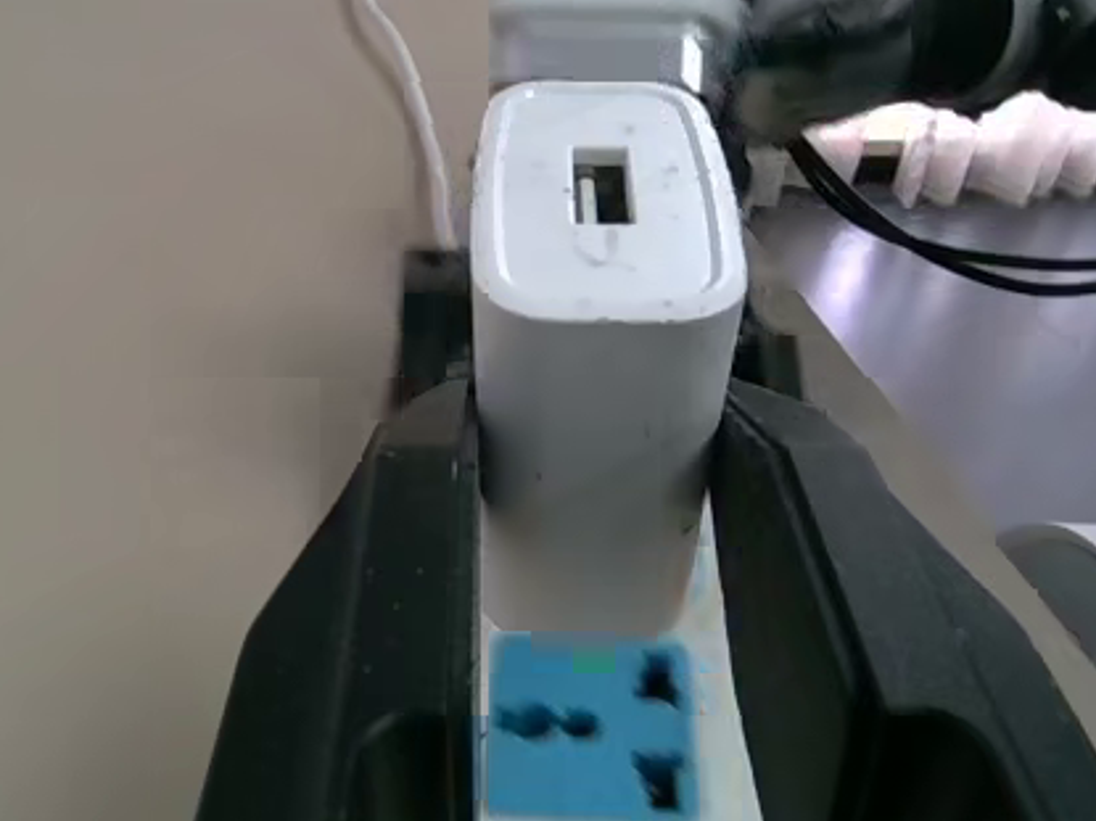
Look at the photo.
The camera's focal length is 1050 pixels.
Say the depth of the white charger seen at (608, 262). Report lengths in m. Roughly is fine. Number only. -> 0.09
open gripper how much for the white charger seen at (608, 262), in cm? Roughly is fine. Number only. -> 2
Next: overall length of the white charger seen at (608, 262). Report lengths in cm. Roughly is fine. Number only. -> 6
